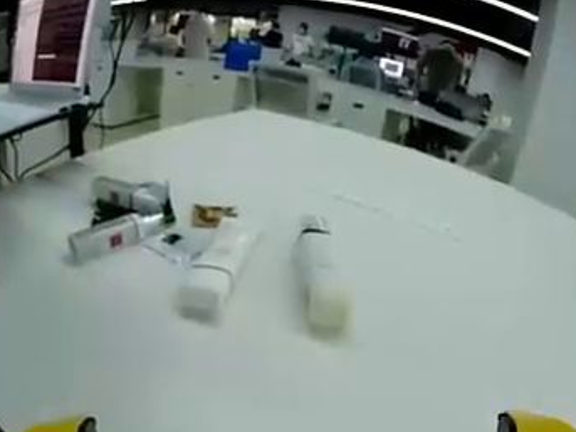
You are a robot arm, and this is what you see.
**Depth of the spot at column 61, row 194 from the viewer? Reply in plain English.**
I'd estimate 19.7 inches.

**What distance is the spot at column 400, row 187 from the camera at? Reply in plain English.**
That's 29.4 inches.

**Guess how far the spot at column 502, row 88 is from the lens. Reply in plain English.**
Around 195.2 inches.

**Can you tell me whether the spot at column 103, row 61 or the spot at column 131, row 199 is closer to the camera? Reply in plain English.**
Going with the spot at column 131, row 199.

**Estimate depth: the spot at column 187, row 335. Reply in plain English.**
Around 11.5 inches.

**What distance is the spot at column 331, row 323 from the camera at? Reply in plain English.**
The spot at column 331, row 323 sits about 12.6 inches away.

